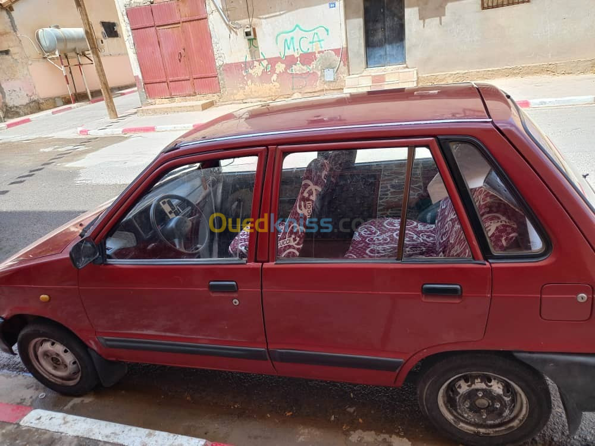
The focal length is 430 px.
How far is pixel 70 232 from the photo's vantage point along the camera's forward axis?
2.90 meters

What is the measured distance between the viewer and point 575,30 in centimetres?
1117

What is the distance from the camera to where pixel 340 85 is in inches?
523

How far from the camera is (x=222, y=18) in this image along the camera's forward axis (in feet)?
44.9

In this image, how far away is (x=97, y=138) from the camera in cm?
1325

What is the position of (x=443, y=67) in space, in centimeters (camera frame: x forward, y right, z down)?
(1245, 419, -446)

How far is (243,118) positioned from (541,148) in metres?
1.63

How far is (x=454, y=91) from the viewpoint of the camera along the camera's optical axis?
244 cm

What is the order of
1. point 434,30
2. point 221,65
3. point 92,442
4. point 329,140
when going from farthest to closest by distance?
point 221,65, point 434,30, point 92,442, point 329,140

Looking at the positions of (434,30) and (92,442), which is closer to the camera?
(92,442)

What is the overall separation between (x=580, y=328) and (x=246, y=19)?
13.7 meters

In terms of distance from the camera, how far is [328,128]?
2068 mm

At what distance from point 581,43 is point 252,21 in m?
9.11

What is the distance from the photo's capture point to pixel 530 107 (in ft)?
30.9

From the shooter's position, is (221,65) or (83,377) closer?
(83,377)

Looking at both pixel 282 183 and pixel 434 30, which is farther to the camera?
pixel 434 30

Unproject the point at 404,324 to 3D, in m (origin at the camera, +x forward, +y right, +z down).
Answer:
(2.00, 0.49, 0.47)

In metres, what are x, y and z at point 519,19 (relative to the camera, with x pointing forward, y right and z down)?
(11.42, 5.82, -5.36)

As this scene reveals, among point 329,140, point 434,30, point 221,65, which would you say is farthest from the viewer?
point 221,65

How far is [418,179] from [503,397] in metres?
1.11

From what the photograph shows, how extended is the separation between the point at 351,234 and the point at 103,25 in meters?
27.9

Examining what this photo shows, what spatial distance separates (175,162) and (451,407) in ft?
6.12

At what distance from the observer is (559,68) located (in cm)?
1171
